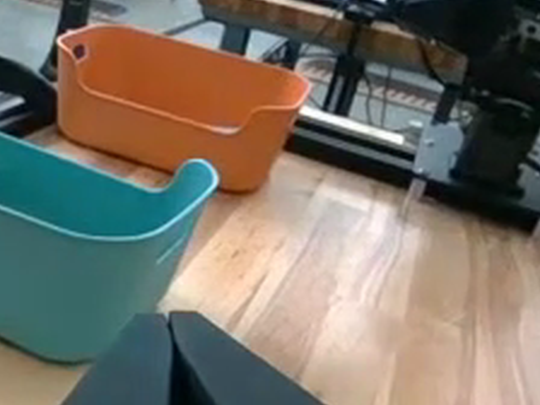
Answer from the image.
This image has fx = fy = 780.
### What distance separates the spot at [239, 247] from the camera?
~54.6 centimeters

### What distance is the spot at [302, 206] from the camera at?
~65.0 centimeters

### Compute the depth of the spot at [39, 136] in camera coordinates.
~63.5 centimeters

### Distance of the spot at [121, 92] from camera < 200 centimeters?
yes

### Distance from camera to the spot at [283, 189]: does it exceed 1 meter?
no

